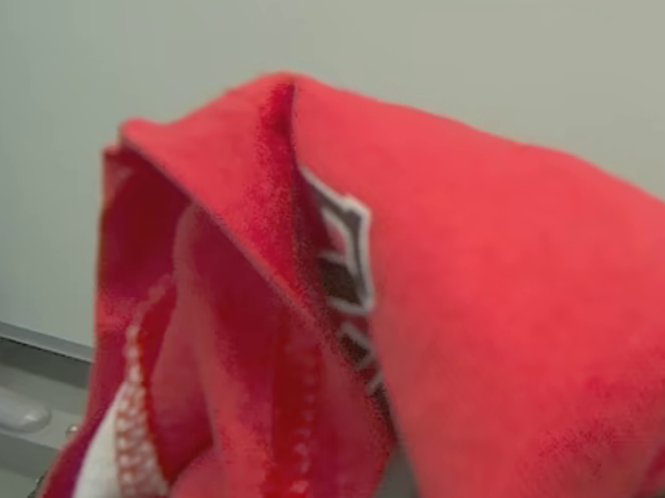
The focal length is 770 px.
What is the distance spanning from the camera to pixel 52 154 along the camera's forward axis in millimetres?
866

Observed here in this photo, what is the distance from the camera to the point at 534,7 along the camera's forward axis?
603 mm

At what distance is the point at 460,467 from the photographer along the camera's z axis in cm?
6.3

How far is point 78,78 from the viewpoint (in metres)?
0.82

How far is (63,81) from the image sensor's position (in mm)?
826

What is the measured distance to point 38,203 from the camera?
90.0 cm

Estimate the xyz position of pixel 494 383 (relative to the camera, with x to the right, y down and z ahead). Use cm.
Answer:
(1.4, 1.2, 6.6)

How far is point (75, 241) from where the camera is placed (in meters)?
0.90

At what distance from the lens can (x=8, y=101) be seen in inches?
34.03

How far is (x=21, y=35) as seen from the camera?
82.6 centimetres

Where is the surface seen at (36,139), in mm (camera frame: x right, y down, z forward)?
(-296, -114, 868)
